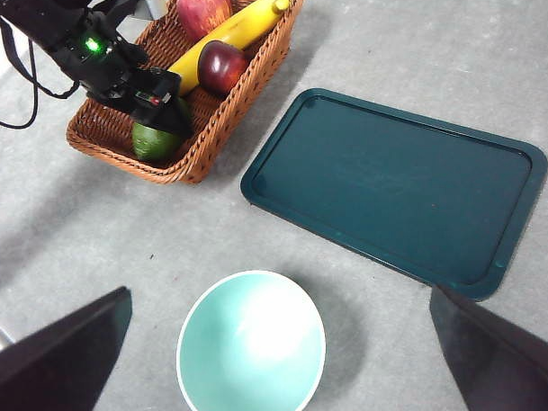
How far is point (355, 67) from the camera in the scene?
19.23 inches

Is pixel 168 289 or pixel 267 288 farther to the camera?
pixel 168 289

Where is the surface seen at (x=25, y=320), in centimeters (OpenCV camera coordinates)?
(-27.4, 12.7, 45.6)

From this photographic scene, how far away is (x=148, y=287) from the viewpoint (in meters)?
0.431

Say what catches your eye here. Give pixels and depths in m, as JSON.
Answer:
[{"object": "red apple", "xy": [205, 8], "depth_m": 0.509}, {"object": "dark tray", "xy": [395, 184], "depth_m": 0.400}]

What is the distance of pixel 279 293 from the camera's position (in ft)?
1.189

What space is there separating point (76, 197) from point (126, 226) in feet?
0.315

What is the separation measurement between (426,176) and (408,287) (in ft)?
0.367

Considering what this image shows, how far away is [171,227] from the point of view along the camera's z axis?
0.458m

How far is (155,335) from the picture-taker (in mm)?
404

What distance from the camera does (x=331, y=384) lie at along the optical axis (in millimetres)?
340

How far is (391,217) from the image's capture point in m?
0.386

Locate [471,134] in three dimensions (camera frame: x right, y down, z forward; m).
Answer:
(0.194, -0.070, 0.398)

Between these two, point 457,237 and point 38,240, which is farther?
point 38,240

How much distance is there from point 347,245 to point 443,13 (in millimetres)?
321

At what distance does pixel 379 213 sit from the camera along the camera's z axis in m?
0.392

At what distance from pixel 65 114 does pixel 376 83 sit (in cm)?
45.0

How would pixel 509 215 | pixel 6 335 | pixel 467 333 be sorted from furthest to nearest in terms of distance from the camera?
1. pixel 6 335
2. pixel 509 215
3. pixel 467 333
